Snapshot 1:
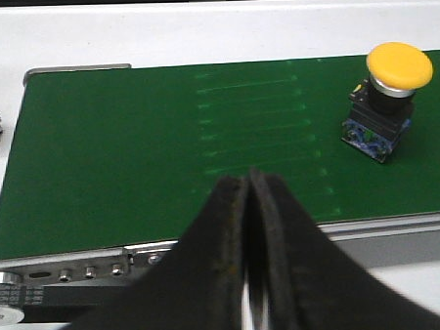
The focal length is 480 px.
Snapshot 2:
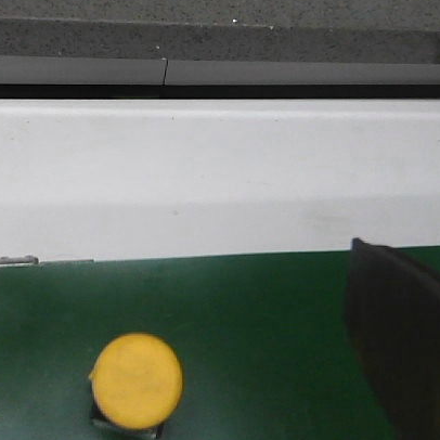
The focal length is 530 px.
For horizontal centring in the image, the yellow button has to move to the right.
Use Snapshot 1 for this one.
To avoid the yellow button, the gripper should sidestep left.
